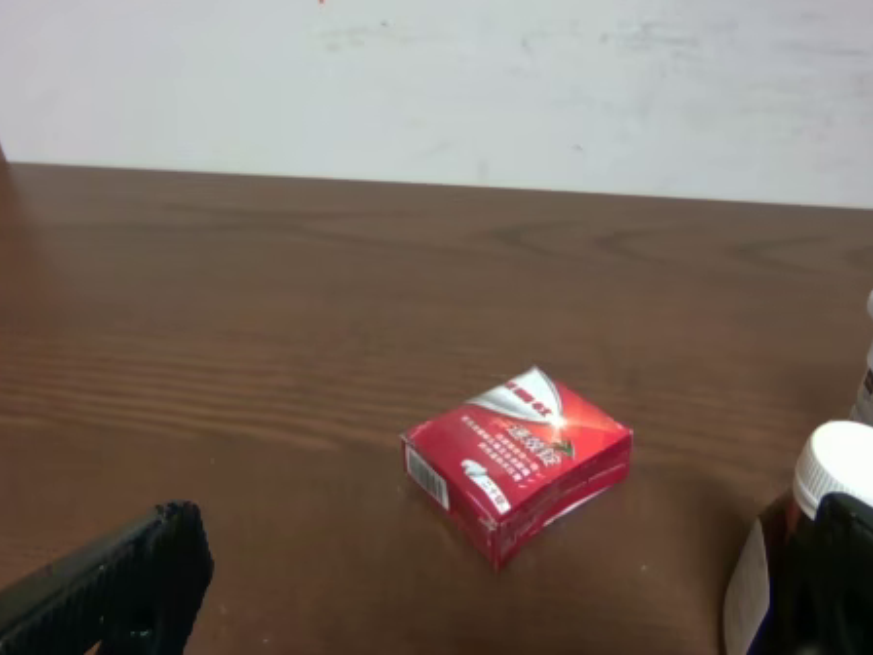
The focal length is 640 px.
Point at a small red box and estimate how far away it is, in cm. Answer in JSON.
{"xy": [513, 459], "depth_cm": 27.8}
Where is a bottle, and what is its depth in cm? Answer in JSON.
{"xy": [854, 461], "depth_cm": 18.3}
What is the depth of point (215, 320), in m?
0.428
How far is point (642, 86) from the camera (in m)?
0.573
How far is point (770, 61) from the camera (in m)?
0.551
